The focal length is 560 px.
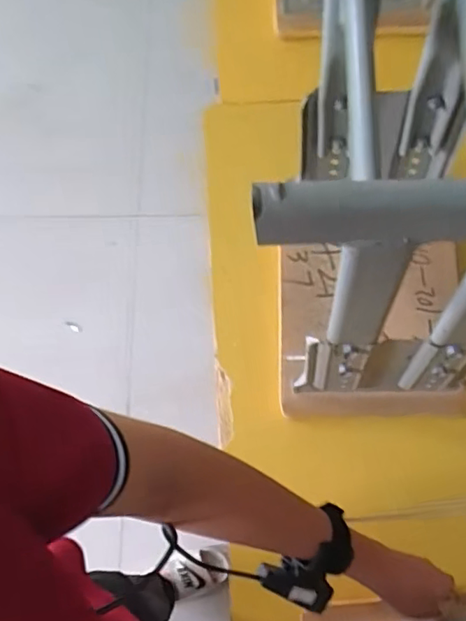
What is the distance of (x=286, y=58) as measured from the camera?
921 millimetres

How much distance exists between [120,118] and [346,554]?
171.7cm

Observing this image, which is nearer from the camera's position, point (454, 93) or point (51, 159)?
point (454, 93)

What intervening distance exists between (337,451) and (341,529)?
224mm

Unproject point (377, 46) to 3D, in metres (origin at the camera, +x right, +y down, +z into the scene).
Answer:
(0.221, -0.374, 0.899)

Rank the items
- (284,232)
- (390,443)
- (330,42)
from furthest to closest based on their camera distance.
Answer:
1. (390,443)
2. (330,42)
3. (284,232)

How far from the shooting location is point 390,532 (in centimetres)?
60.3

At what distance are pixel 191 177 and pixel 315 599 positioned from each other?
1622 mm

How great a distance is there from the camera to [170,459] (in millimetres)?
412

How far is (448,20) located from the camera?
1.737 ft

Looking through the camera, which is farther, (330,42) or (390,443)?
(390,443)

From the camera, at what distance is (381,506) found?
0.653m

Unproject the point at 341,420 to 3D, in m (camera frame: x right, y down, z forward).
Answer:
(0.137, 0.140, 0.673)

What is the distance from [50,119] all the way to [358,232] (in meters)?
1.726

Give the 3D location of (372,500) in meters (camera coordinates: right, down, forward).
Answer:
(0.177, 0.241, 0.658)

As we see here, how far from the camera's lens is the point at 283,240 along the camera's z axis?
1.171 ft

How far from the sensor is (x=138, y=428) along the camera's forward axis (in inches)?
16.04

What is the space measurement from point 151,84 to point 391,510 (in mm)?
1595

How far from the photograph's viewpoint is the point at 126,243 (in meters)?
1.650

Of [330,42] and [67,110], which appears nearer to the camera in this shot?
[330,42]

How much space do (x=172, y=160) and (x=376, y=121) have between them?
4.466 ft

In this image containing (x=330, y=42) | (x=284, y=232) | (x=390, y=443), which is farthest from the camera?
(x=390, y=443)

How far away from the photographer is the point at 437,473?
2.102ft
